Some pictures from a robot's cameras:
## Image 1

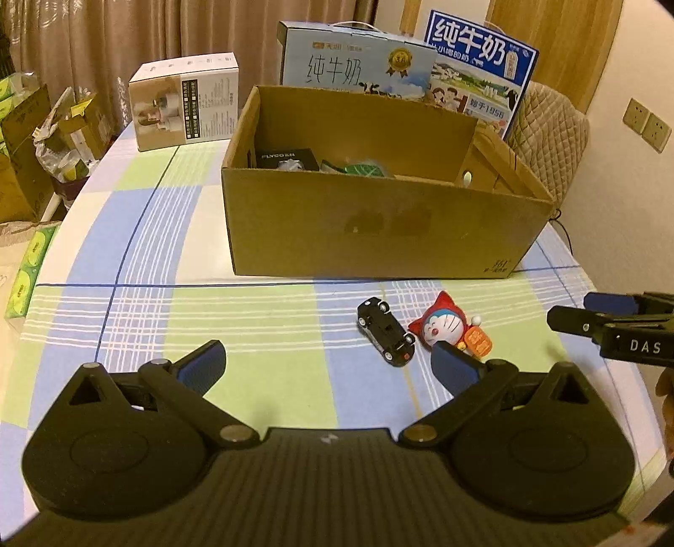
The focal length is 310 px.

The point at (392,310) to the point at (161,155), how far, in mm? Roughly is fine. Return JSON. {"value_mm": 429}
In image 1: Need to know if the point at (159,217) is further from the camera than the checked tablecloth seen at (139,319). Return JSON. {"value": true}
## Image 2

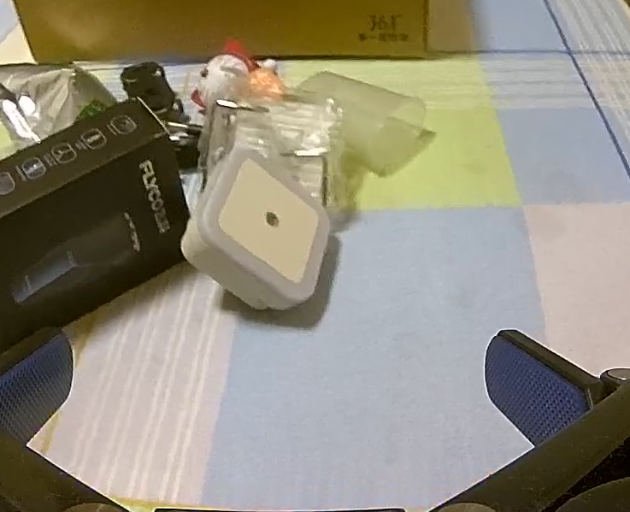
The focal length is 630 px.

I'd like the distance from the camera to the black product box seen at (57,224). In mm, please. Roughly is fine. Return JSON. {"value_mm": 272}
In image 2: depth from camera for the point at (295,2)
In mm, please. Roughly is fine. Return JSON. {"value_mm": 433}
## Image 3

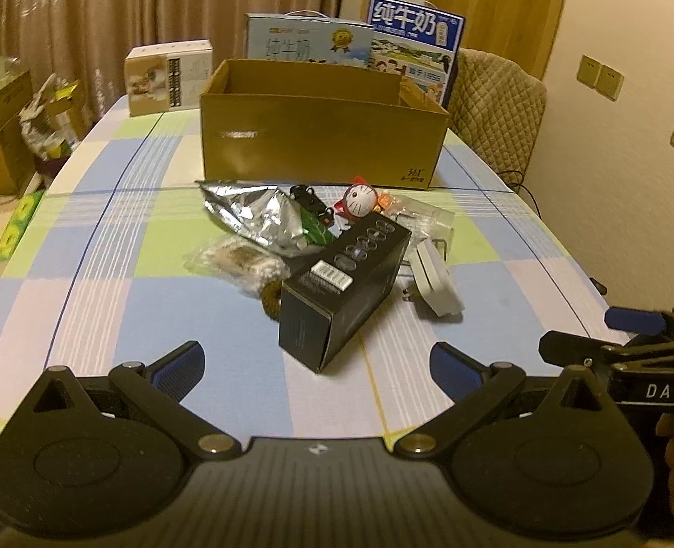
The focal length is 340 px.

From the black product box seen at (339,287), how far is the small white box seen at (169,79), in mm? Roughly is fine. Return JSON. {"value_mm": 602}
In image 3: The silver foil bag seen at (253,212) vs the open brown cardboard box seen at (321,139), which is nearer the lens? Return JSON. {"value": "silver foil bag"}
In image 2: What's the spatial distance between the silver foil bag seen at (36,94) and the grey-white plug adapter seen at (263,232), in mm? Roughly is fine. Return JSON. {"value_mm": 231}
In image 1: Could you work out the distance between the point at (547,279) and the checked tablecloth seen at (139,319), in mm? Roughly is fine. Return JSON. {"value_mm": 515}
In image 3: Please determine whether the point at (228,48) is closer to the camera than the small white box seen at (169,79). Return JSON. {"value": false}
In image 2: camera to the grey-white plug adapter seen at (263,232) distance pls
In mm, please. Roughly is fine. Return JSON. {"value_mm": 290}
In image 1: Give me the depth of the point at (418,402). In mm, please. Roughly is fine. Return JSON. {"value_mm": 248}
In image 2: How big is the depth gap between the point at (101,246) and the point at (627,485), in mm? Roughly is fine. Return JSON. {"value_mm": 233}
